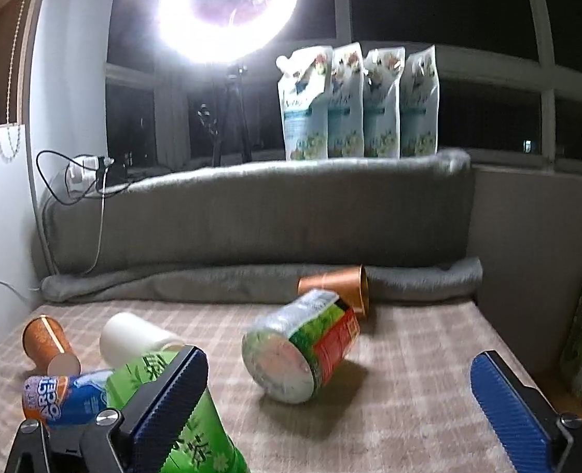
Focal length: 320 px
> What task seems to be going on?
The gripper seems to be picking up or sorting the cups and can-like objects on the surface.
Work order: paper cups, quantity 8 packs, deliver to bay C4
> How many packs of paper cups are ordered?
8 packs
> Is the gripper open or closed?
The gripper is open, with its fingers spread wide apart.
> how far is the spot at (x=413, y=451) from the spot at (x=304, y=348) in real life
122 mm.
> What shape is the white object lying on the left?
It looks like a cylinder with rounded edges.
> If I'm looking through this camera, how far away is the spot at (x=304, y=348)?
242 mm.
